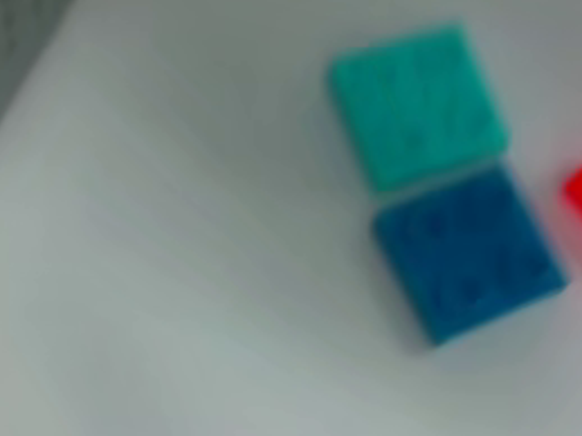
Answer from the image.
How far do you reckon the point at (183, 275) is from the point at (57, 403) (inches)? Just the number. 1.5
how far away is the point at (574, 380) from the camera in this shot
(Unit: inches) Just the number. 11.7
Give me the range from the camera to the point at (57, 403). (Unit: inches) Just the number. 10.9
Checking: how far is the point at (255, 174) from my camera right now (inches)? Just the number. 12.0
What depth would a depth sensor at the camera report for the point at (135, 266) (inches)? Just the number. 11.5
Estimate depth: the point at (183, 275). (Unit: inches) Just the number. 11.5
